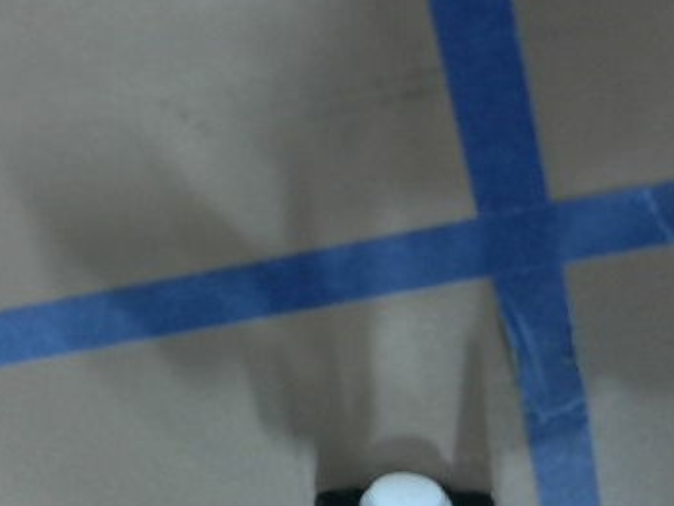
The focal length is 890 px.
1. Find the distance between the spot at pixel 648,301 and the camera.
approx. 13.2 cm
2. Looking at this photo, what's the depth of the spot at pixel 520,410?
approx. 14.4 cm
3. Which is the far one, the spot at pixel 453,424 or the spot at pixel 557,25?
the spot at pixel 453,424
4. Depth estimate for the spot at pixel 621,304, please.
approx. 13.3 cm
